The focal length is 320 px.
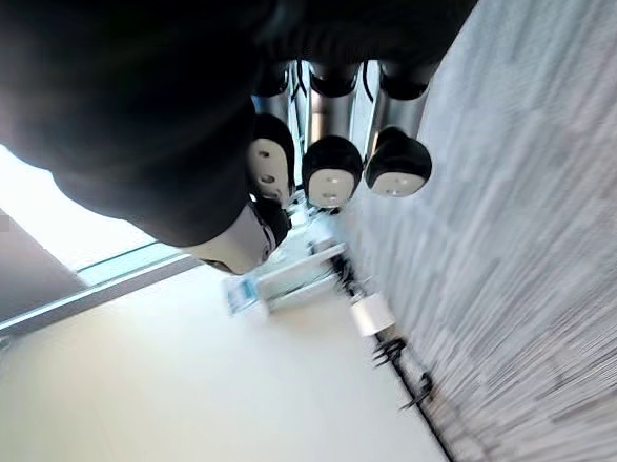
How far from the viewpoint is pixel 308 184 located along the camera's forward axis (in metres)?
0.12

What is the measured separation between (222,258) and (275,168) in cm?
3.4

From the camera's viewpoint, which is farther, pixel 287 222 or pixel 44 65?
pixel 287 222

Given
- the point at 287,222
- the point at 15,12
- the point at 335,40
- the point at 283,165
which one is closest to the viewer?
the point at 15,12

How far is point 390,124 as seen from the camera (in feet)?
0.37

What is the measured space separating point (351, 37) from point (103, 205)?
0.06 m

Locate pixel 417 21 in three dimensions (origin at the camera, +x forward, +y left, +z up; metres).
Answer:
(0.068, -0.023, 0.043)

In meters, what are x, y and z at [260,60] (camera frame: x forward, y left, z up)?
(0.065, 0.010, 0.034)

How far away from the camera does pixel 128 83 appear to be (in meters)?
0.05

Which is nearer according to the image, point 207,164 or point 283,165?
point 207,164

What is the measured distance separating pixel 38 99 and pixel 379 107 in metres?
0.09

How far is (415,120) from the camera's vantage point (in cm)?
11.1

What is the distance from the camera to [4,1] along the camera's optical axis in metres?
0.04

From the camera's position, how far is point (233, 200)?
3.27 inches

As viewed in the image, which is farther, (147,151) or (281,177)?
(281,177)

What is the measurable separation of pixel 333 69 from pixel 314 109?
19 mm

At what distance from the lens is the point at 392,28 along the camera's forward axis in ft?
0.22

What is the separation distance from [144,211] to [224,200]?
0.060ft

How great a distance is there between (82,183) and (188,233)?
0.03 metres

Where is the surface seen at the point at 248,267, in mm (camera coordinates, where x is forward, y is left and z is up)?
(140, 27, -16)

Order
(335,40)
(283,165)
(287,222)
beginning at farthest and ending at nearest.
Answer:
(287,222) > (283,165) > (335,40)

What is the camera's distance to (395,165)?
109mm

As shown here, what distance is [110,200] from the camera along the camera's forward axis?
0.07 meters
